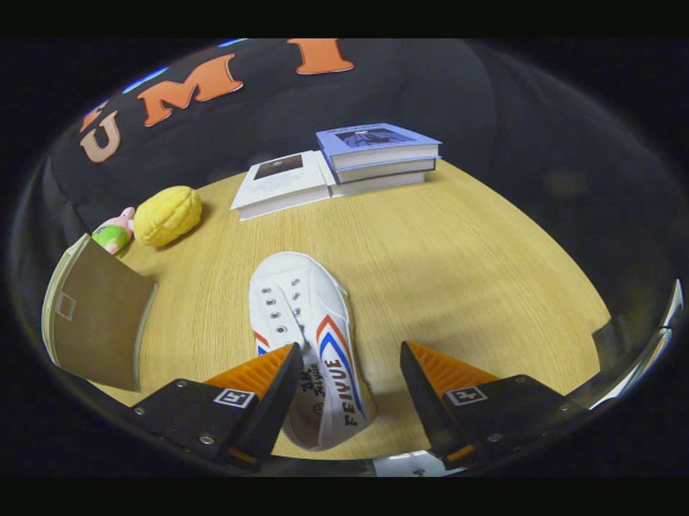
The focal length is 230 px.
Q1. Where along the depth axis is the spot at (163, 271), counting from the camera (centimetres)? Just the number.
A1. 26.2

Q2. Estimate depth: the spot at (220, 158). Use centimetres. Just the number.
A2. 51.6

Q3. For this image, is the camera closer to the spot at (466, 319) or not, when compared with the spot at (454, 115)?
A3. Yep

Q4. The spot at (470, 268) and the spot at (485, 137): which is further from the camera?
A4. spot at (485, 137)

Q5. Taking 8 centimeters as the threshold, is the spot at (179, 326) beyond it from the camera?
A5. Yep

